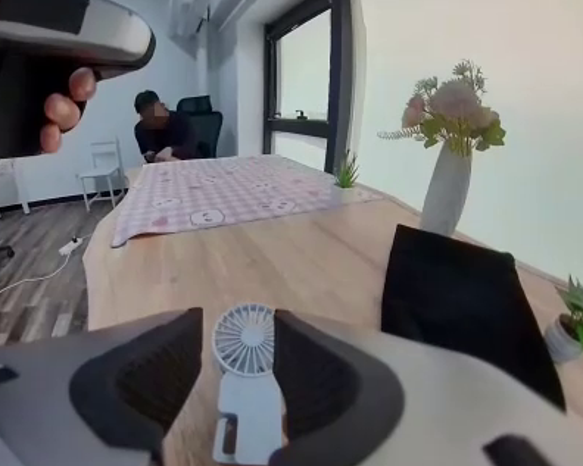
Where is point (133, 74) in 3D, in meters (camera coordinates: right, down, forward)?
(-1.757, -1.841, 1.756)

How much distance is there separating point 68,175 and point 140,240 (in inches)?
115.19

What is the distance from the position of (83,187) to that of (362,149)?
2892mm

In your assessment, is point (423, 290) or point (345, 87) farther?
point (345, 87)

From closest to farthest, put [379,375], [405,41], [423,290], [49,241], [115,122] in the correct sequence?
[379,375]
[423,290]
[405,41]
[49,241]
[115,122]

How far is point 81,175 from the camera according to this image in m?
1.700

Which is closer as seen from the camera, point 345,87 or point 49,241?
point 345,87

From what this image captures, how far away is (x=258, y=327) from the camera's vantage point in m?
0.196

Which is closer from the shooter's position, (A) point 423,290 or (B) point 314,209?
(A) point 423,290

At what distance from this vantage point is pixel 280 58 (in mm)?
1558

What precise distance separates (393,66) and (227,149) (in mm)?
1696

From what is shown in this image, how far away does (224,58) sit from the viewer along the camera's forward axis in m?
1.735

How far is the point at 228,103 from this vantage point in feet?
6.161

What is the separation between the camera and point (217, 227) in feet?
1.432

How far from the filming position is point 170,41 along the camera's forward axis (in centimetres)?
178.5

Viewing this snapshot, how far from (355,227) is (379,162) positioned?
2.578ft

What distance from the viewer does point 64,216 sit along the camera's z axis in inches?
64.79

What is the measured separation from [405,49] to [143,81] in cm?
265.4

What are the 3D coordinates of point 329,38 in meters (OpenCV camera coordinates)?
(0.289, -1.146, 1.079)

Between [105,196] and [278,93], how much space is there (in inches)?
96.45

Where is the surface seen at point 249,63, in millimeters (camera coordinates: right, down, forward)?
(-298, -1447, 1571)

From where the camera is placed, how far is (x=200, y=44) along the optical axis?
5.772ft

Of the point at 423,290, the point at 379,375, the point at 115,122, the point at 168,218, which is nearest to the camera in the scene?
the point at 379,375
